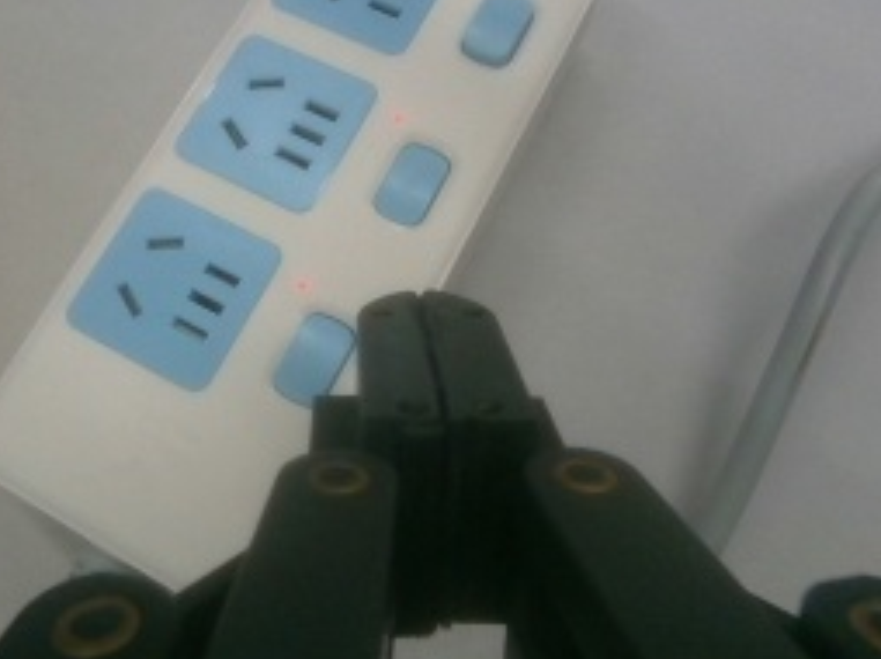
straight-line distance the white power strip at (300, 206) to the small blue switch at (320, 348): 0.031 m.
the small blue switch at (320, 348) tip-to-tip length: 0.018 m.
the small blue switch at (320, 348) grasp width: 0.011 m.
